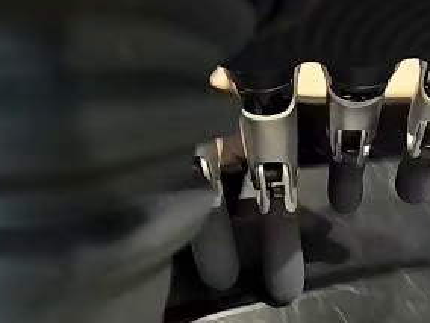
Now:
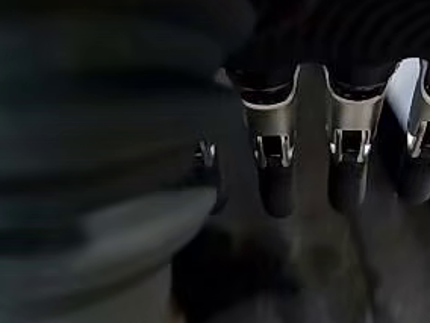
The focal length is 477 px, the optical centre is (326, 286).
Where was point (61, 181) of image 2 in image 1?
on the gripper
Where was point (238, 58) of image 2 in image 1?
on the gripper
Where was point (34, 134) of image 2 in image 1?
on the gripper
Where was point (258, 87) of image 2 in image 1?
on the gripper
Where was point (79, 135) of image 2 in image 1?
on the gripper
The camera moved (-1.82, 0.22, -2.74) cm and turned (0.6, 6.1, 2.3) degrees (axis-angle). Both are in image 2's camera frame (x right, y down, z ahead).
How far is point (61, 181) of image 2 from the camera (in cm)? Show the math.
In image 1: it moves with the camera, so can't triangulate
Depth ≈ 4.8 cm
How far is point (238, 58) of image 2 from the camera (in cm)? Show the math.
In image 1: it moves with the camera, so can't triangulate
Depth ≈ 8.3 cm
